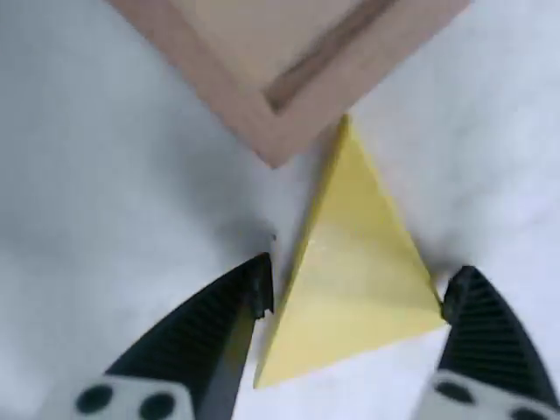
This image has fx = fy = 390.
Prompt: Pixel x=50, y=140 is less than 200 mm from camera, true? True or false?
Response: True.

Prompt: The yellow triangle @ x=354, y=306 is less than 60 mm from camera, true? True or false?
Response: False.

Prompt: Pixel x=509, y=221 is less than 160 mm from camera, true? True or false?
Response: True.

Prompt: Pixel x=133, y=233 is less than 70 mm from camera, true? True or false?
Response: False.

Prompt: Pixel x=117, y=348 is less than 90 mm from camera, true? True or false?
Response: False.

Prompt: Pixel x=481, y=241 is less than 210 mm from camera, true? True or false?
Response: True.

